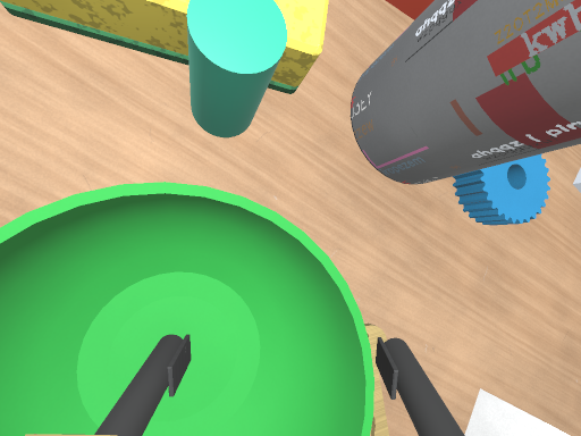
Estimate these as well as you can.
What's the distance from my viewpoint to point 279,298?
1) 11.8 cm
2) 8.1 cm
1

Which is the more distant of the gear at 497,194 and the cylinder at 232,60?
1) the cylinder
2) the gear
2

Measure the cylinder at 232,60 to point 542,165, straight line.
1) 9.0 cm
2) 32.9 cm
3) 17.2 cm
3

Between the can at 472,89 and point 47,81, which is at greater depth?
1) point 47,81
2) the can at 472,89
1

For the bowl at 177,279 and point 395,313, whose distance to the camera is larger?
1) the bowl at 177,279
2) point 395,313
2

From the camera, how far is point 119,97?
1) 12.0 cm
2) 24.7 cm
1

